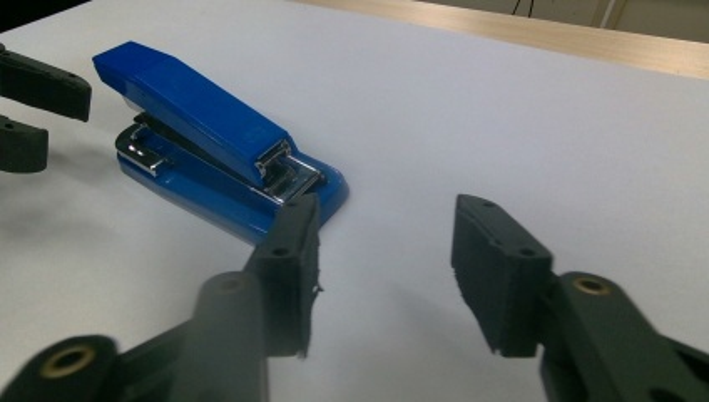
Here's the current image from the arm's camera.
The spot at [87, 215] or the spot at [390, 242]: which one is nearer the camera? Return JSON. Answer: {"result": "spot at [390, 242]"}
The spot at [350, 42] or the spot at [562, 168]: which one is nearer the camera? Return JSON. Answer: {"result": "spot at [562, 168]"}
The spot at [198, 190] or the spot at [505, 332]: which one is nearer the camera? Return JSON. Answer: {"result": "spot at [505, 332]"}
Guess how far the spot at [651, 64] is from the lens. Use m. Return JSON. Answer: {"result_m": 0.264}
